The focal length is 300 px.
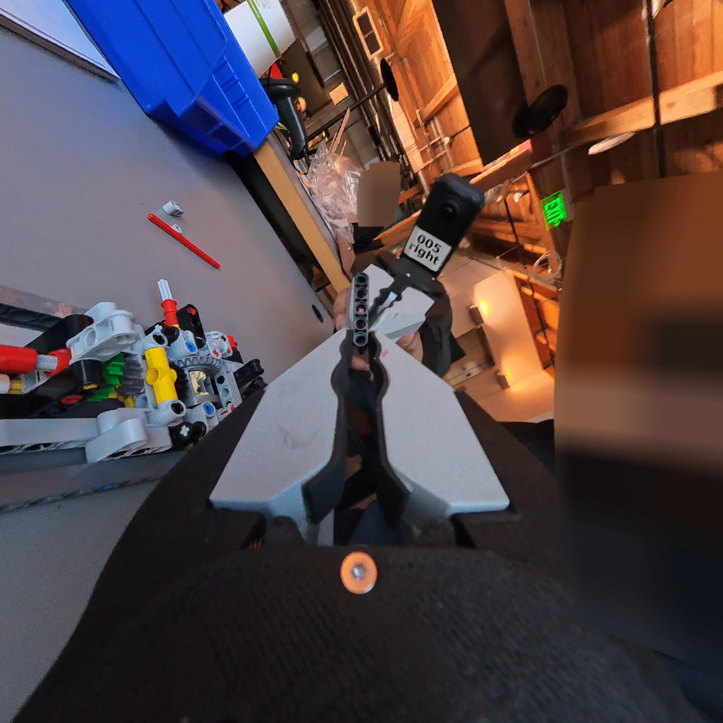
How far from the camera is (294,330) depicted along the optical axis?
37.1 centimetres

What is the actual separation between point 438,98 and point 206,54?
6325 mm

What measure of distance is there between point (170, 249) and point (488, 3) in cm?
441.4

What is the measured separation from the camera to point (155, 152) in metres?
0.268

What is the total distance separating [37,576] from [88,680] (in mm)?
72

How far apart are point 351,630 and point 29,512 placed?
106 mm

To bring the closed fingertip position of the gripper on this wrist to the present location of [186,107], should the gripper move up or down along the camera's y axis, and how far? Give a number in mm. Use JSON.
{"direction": "up", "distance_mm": 219}

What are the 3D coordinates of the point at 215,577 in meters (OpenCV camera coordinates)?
(-0.024, 0.035, 0.049)

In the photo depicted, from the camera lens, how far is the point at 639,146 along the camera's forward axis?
2.824 m

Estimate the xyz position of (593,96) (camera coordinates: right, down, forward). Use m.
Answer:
(2.320, -2.648, 3.036)

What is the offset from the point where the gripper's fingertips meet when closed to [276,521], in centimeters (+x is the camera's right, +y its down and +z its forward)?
(-1.6, 4.7, -9.2)

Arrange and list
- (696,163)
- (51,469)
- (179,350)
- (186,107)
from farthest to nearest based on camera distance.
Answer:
(696,163) > (186,107) > (179,350) > (51,469)

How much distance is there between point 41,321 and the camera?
0.362 feet

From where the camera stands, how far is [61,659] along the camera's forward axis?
1.74 inches

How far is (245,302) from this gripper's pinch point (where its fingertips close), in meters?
0.178

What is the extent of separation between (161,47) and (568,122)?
4509 mm

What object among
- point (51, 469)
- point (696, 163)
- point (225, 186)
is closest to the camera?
point (51, 469)

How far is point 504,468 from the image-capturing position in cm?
7.2

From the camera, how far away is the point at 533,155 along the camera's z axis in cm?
336.5

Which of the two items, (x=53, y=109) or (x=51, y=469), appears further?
(x=53, y=109)

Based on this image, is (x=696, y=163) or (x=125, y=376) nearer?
(x=125, y=376)

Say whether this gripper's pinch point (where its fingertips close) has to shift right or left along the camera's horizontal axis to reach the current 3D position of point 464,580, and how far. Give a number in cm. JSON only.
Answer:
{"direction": "right", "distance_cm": 1.7}

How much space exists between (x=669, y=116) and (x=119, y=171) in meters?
3.554

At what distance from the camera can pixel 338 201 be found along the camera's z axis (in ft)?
2.464

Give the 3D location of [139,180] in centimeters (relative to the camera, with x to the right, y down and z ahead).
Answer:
(-16.4, -13.3, 22.3)

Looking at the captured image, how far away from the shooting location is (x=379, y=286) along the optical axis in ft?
0.753

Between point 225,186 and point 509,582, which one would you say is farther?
point 225,186
